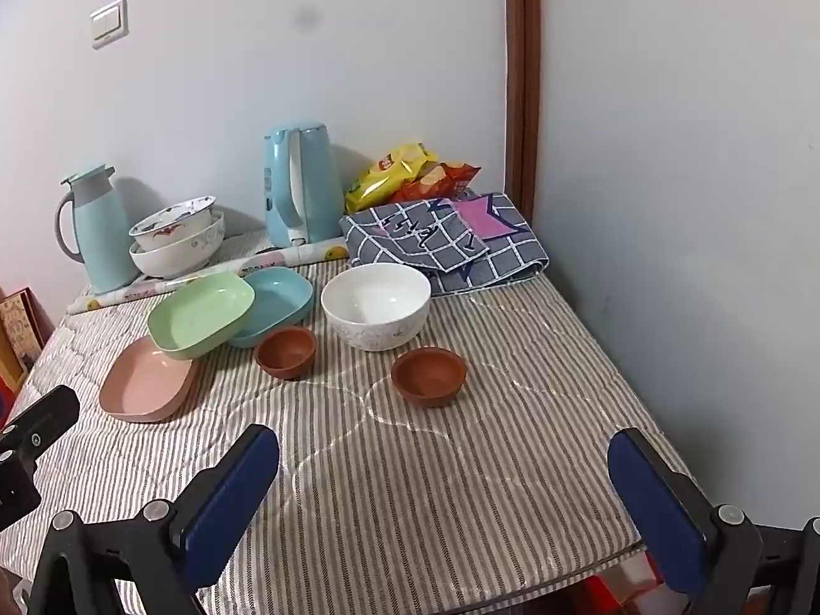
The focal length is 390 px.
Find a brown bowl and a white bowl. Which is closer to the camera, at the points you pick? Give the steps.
Brown bowl: pixel (427, 376), depth ≈ 39.1 cm
White bowl: pixel (374, 304), depth ≈ 46.6 cm
Comparison: 39.1 < 46.6
Closer: brown bowl
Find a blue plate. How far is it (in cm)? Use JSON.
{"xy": [284, 296], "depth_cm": 51.2}
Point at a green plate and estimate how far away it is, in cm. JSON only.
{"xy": [196, 318], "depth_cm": 42.8}
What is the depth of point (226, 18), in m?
0.456
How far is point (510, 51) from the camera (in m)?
0.620
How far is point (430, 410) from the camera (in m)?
0.369
